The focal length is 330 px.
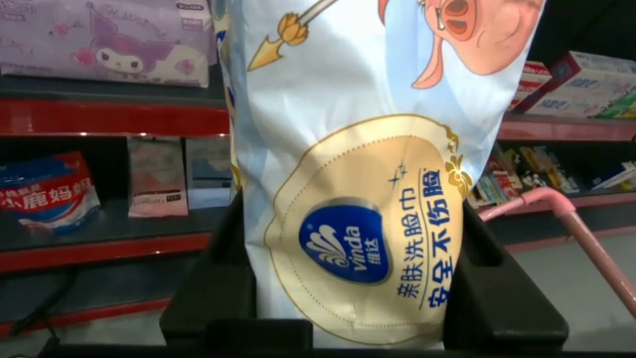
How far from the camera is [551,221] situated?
1494 millimetres

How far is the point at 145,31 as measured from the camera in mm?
325

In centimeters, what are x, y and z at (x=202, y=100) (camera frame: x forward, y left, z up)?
(39.2, 13.6, 9.7)

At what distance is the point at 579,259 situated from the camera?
5.105 feet

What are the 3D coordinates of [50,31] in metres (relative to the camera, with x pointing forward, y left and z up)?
(0.305, 0.250, 0.142)

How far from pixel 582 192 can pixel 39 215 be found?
1753 mm

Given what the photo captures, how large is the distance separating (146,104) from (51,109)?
9.2 centimetres

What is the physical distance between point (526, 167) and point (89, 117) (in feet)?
4.448

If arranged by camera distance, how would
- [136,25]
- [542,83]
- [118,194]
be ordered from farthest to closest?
[118,194] → [542,83] → [136,25]

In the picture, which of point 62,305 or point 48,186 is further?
point 62,305

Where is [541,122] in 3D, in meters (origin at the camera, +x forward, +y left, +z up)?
(0.609, -0.431, 0.111)

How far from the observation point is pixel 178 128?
1.297ft

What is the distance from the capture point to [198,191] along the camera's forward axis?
729 mm

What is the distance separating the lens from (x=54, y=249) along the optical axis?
636 millimetres

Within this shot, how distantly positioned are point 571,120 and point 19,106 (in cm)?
88.7

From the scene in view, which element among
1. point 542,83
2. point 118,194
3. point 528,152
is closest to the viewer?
point 542,83

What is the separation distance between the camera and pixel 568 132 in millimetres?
659

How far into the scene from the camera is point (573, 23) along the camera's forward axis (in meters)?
0.848

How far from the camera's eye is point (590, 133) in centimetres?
68.9

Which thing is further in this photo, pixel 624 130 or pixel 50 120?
pixel 624 130

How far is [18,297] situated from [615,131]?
1.534m

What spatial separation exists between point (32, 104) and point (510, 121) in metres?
0.691
